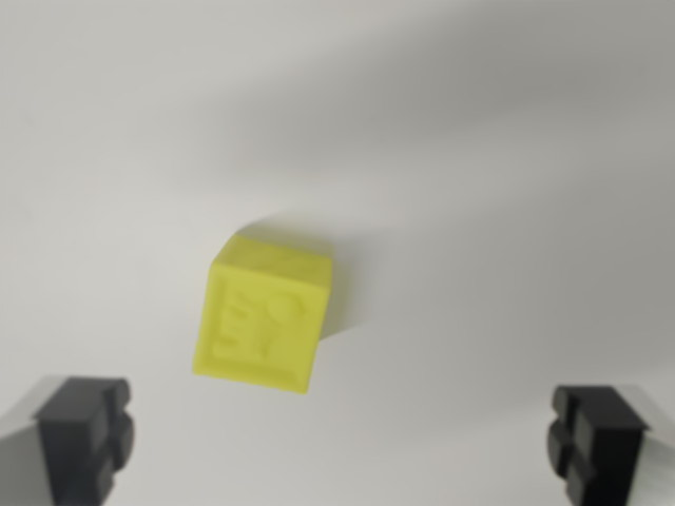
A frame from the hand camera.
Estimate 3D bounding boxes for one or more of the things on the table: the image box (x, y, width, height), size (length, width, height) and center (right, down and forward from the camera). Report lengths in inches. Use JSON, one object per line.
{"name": "yellow block", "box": [193, 235, 138, 158], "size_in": [2.2, 2.1, 2.0], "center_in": [-1.3, 1.1, 10.4]}

